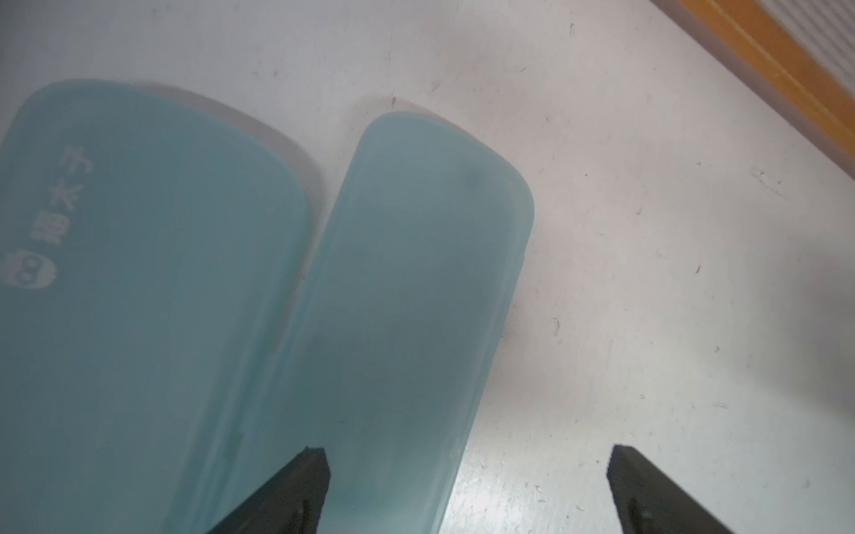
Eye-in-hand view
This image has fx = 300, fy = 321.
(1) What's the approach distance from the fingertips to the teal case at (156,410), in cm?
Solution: 0.9 centimetres
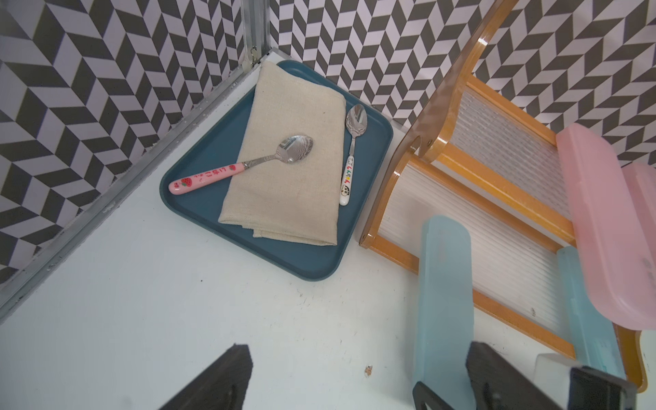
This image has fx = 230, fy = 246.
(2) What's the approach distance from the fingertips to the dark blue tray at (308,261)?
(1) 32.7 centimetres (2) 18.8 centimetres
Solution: 2
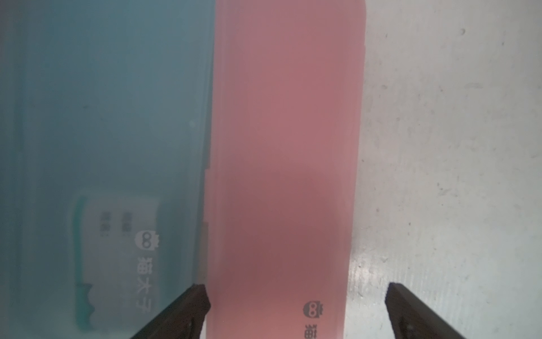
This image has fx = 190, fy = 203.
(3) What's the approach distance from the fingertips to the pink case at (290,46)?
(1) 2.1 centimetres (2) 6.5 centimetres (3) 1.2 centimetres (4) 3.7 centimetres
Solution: 2
